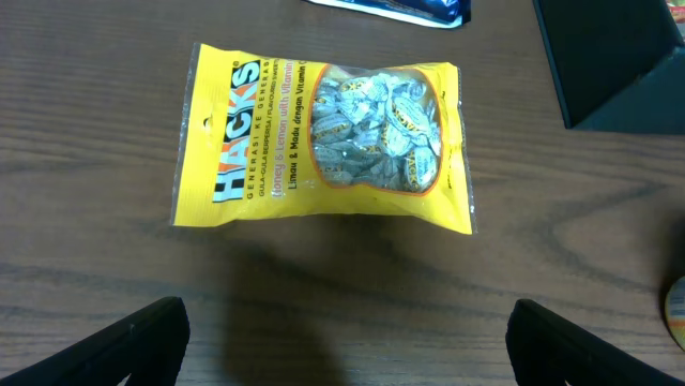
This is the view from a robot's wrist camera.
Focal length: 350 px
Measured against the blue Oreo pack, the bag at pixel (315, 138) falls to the left in the image.
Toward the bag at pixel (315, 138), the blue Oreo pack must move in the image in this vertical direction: down.
